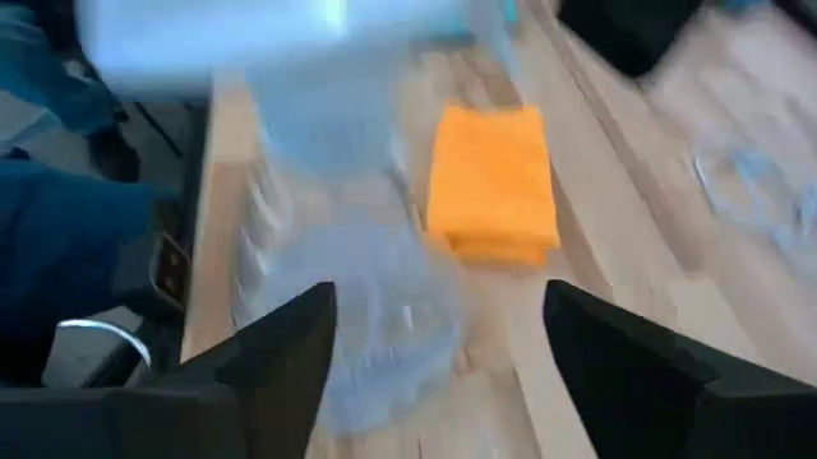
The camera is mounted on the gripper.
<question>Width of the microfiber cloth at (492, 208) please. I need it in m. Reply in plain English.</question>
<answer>Side to side, the width of the microfiber cloth at (492, 208) is about 0.098m.</answer>
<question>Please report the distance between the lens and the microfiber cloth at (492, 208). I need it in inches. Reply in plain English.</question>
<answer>From the lens, the microfiber cloth at (492, 208) is about 12.9in away.</answer>
